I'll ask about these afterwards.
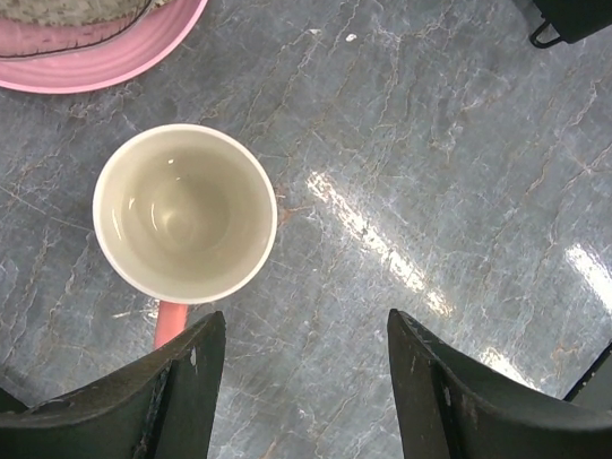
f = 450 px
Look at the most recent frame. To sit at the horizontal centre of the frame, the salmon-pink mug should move right.
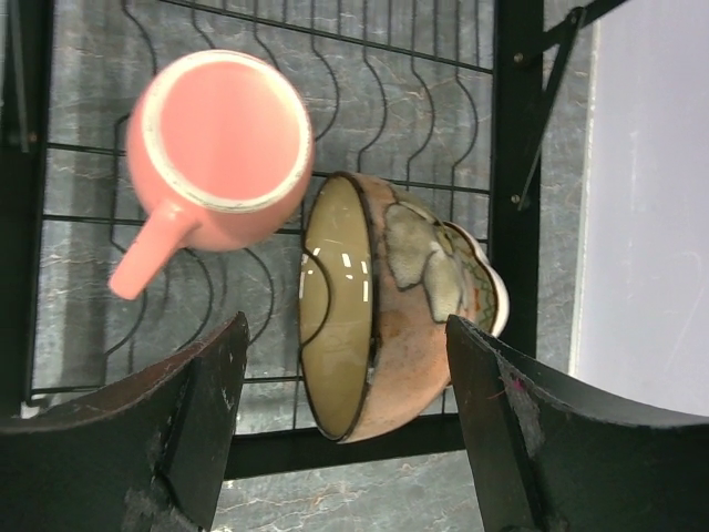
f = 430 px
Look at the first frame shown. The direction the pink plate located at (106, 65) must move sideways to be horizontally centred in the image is right.
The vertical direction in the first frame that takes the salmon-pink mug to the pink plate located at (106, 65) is up.
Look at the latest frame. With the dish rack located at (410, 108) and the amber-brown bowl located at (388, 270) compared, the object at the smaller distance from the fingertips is the amber-brown bowl.
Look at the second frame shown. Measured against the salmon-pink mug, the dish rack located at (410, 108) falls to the right in the image.
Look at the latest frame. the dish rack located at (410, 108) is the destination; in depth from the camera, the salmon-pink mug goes farther
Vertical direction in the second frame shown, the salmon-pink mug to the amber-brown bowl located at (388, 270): down.
